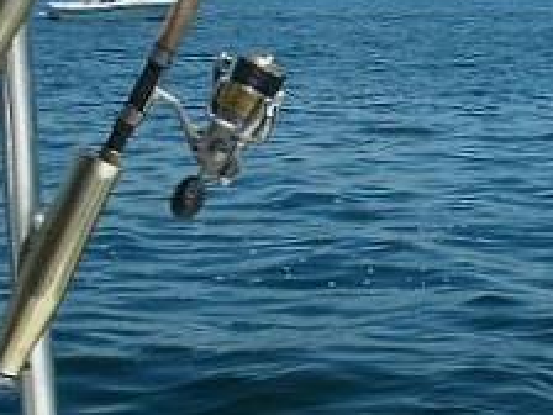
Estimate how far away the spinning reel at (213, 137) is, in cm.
272.7
